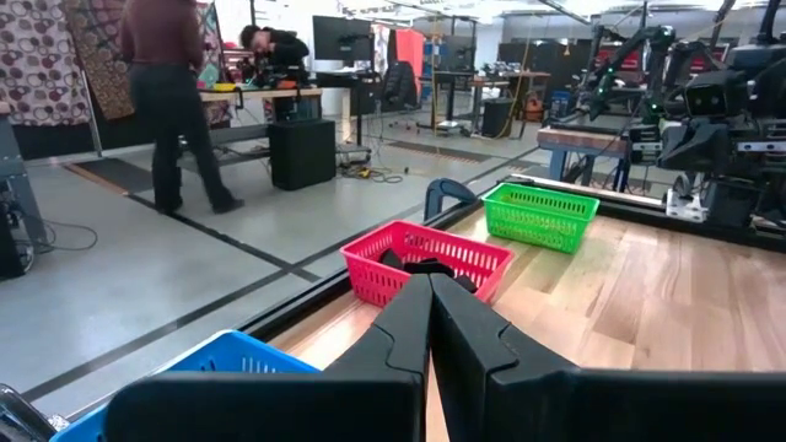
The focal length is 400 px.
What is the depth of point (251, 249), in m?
2.497
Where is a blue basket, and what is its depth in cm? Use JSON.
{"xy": [230, 351], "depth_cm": 27.4}
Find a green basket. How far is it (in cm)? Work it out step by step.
Pixel: (542, 216)
Endpoints: (485, 207), (586, 226)
Span in pixels = √((586 − 485)² + (226 − 207)²) = 103 px
True span ≈ 13.7 cm
Distance from the camera = focal length × true span ÷ span in pixels = 400 × 13.7 ÷ 103 = 53.2 cm
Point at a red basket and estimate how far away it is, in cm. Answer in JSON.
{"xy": [479, 259], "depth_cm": 43.9}
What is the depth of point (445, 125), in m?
5.618
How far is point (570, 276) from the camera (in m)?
0.491
